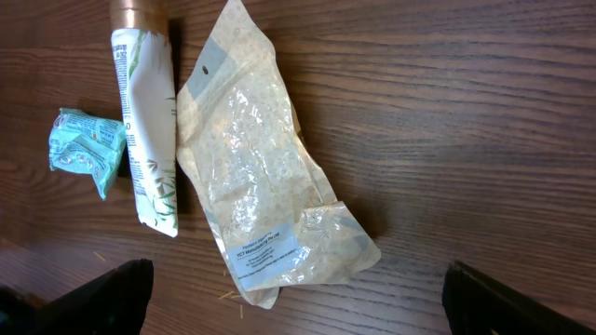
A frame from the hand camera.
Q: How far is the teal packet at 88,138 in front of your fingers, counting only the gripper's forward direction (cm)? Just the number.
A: 23.4
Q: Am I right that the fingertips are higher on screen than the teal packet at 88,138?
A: Nope.
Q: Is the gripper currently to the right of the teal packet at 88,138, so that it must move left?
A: Yep.
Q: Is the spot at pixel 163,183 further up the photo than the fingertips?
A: Yep.
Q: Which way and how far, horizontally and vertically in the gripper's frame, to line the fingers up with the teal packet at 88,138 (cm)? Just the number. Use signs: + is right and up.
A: -22.6, -3.6
